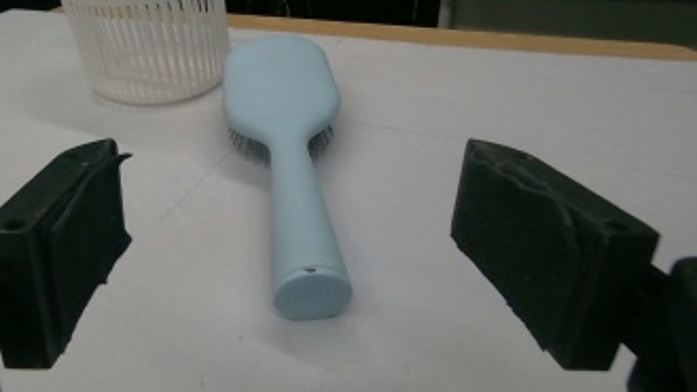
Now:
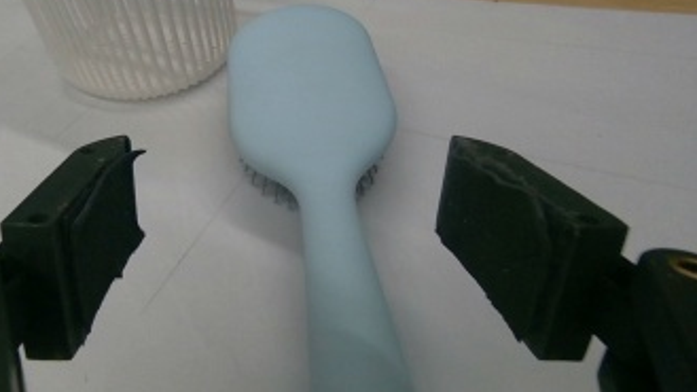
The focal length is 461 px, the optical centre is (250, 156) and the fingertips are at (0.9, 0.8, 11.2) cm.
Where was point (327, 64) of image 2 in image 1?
[293, 68]
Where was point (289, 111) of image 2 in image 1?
[264, 94]
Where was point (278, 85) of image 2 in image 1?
[258, 80]
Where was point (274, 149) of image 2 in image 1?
[253, 117]
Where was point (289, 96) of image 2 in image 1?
[265, 86]
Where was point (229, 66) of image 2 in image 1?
[224, 74]
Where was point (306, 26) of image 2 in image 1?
[280, 46]
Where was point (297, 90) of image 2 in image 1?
[271, 82]
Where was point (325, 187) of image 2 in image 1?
[286, 137]
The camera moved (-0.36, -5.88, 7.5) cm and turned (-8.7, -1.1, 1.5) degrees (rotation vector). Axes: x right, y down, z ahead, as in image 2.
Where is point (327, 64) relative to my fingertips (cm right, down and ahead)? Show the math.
In image 1: (293, 68)
Lens distortion: small
With the camera's turn undone = (293, 68) rotated by (8.7, 1.1, -1.5) degrees = (301, -9)
Shift in y = -9 - 64 = -73 px
Pixels from centre = -9 - 156 = -165 px
Depth = (focal length * move down - pixels from centre * move ahead) / shift = (461 * (-5.88) - (-165) * 7.5) / (-73) = (-2710.68 - (-1237.5)) / (-73) = -1473.18 / (-73) = 20.2 cm
Right of the camera = (x - centre x) * depth / focal length = (327 - 250) * 20.2 / 461 = 3.4 cm
Down from the camera = (y - centre y) * depth / focal length = (64 - 156) * 20.2 / 461 = -4.0 cm
Offset = (right, down, depth) - fingertips = (3.4, -4.0, 20.2) - (0.9, 0.8, 11.2) = (2.5, -4.8, 9.0) cm
Between the fingers? no
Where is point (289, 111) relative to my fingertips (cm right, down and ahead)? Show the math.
In image 1: (264, 94)
Lens distortion: small
With the camera's turn undone = (264, 94) rotated by (8.7, 1.1, -1.5) degrees = (271, 20)
Shift in y = 20 - 111 = -91 px
Pixels from centre = 20 - 156 = -136 px
Depth = (focal length * move down - pixels from centre * move ahead) / shift = (461 * (-5.88) - (-136) * 7.5) / (-91) = (-2710.68 - (-1020)) / (-91) = -1690.68 / (-91) = 18.6 cm
Right of the camera = (x - centre x) * depth / focal length = (289 - 250) * 18.6 / 461 = 1.6 cm
Down from the camera = (y - centre y) * depth / focal length = (111 - 156) * 18.6 / 461 = -1.8 cm
Offset = (right, down, depth) - fingertips = (1.6, -1.8, 18.6) - (0.9, 0.8, 11.2) = (0.7, -2.6, 7.4) cm
Between the fingers? no
